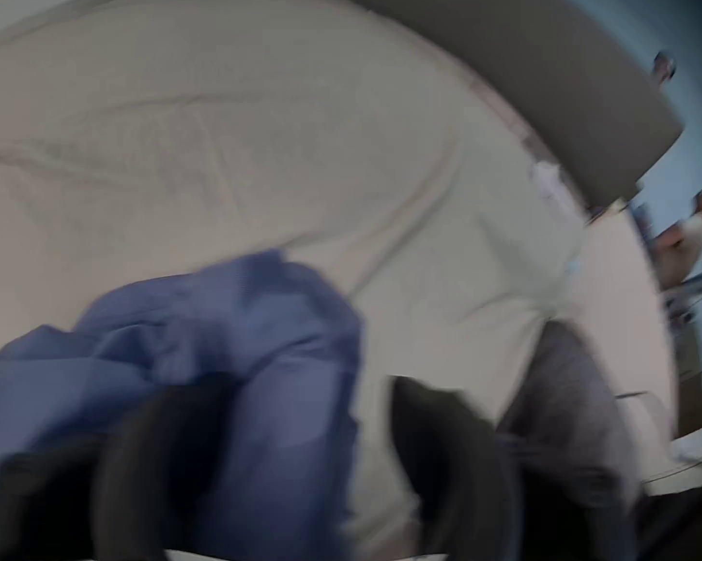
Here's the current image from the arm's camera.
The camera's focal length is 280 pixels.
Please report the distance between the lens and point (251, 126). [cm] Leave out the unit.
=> 19.9
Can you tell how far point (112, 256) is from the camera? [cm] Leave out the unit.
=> 11.3
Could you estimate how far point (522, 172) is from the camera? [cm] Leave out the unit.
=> 48.9
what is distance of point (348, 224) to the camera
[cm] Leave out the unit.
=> 20.4
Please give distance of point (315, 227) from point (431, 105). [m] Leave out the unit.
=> 0.391
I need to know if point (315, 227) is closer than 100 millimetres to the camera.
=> No.
